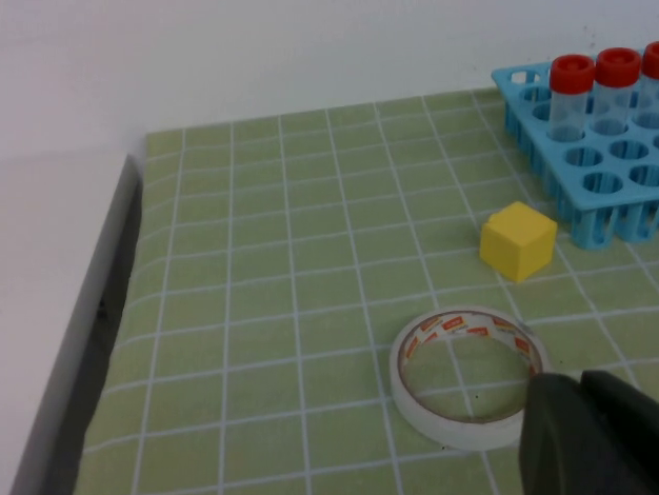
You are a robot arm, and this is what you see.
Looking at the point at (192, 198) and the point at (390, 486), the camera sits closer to the point at (390, 486).
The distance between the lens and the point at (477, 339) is 430 millimetres.
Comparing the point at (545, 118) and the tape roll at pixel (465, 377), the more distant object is the point at (545, 118).
